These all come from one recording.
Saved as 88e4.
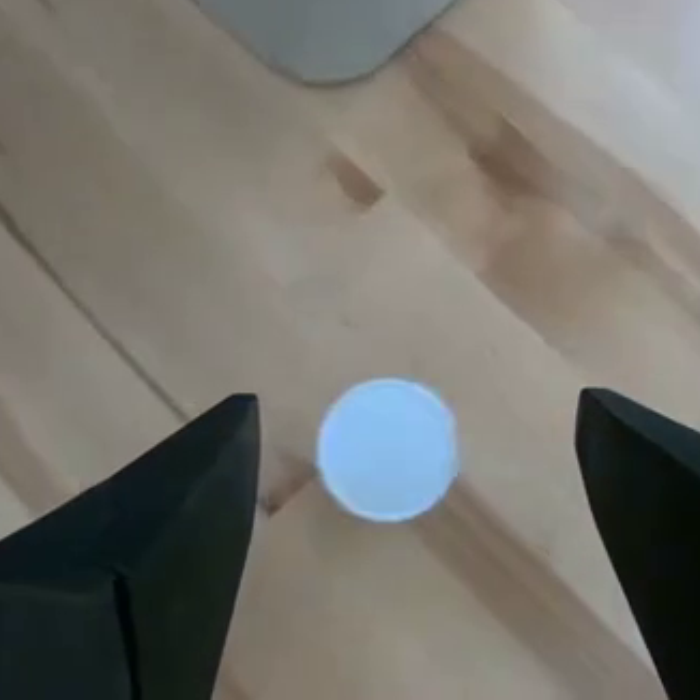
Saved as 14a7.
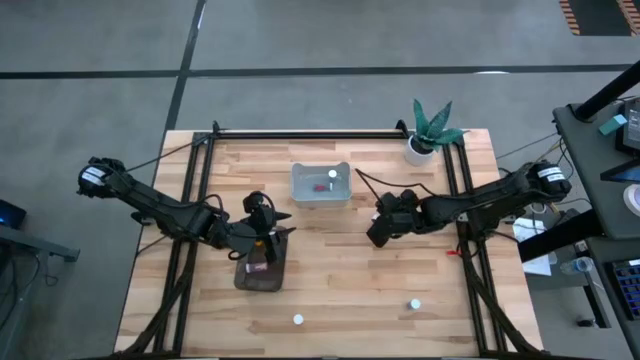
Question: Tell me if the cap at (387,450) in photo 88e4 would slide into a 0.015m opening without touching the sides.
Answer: no

